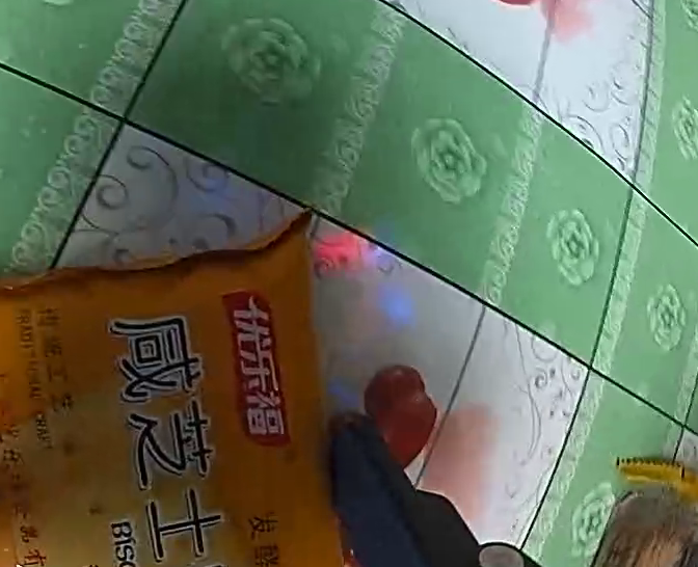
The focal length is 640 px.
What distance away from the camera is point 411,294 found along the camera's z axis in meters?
0.146

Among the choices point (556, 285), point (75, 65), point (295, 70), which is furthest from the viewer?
point (556, 285)

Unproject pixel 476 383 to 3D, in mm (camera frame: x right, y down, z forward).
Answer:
(32, 24, 154)

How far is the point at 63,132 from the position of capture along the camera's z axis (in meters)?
0.114

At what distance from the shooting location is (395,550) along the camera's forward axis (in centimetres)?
9.0

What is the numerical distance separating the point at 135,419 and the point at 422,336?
0.070 meters

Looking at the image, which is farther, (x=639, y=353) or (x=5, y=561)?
(x=639, y=353)

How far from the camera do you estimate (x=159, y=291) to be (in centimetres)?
10.9

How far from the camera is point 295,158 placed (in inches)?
5.30

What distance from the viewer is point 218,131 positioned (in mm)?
127

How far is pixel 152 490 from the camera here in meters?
0.101

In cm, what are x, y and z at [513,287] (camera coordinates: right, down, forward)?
(4.3, 0.1, 16.0)

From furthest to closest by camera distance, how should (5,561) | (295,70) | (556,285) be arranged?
1. (556,285)
2. (295,70)
3. (5,561)

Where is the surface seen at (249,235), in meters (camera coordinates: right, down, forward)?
(-0.020, -0.010, 0.129)

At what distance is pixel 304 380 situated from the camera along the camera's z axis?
11.9 centimetres

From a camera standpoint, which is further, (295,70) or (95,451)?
(295,70)

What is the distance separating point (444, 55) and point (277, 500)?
111mm

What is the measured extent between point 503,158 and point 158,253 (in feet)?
0.300

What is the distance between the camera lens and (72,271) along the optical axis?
105mm

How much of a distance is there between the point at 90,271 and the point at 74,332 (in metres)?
0.012

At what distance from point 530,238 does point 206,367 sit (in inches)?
3.71

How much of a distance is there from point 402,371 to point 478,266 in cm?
3.2
